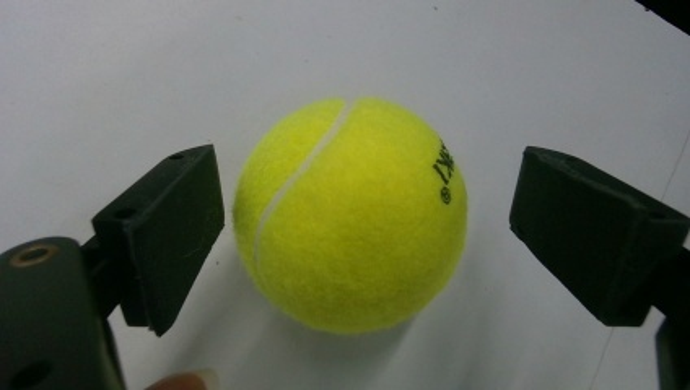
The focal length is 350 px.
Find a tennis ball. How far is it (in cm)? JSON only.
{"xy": [350, 207], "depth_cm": 7.5}
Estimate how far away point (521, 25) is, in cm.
20.0
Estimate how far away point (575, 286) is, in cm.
7.7
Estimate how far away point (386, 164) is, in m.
0.079
